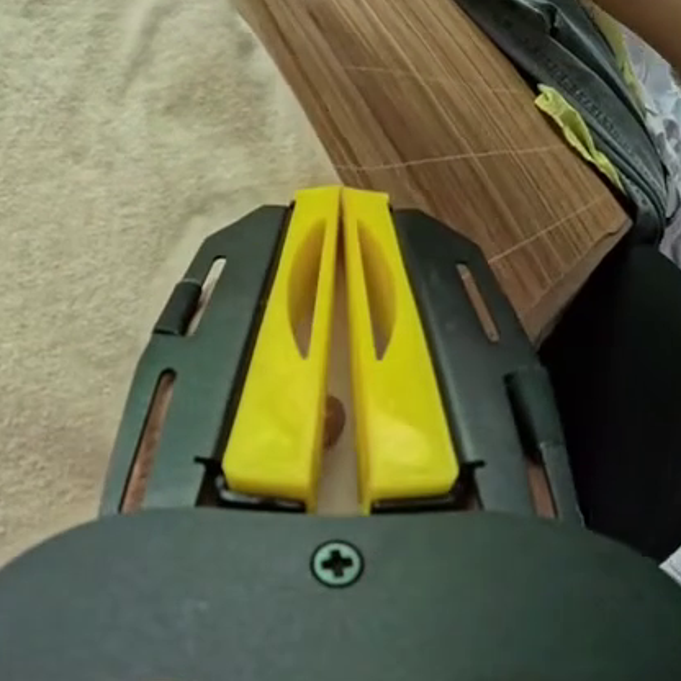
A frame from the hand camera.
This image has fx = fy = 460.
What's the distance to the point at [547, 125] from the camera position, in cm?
45.7 centimeters, roughly.
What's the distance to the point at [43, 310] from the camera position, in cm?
11.2 centimeters, roughly.
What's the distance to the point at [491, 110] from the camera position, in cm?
37.6 centimeters, roughly.
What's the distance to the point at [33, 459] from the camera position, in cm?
10.0 centimeters, roughly.
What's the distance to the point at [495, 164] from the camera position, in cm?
33.2 centimeters, roughly.
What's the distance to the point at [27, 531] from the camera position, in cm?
9.3 centimeters, roughly.
